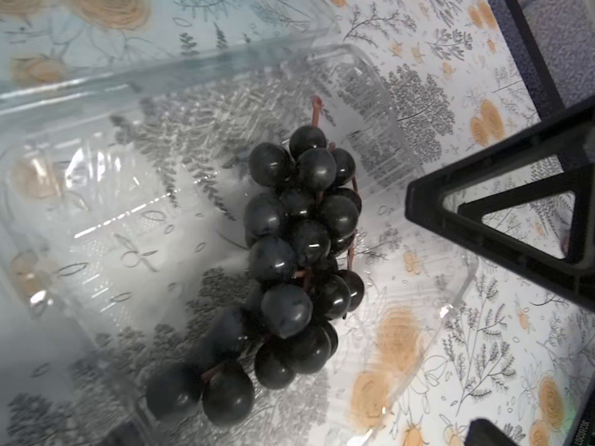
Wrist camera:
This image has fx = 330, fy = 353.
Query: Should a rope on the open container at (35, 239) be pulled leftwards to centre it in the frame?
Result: no
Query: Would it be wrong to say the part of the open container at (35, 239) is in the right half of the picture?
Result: yes
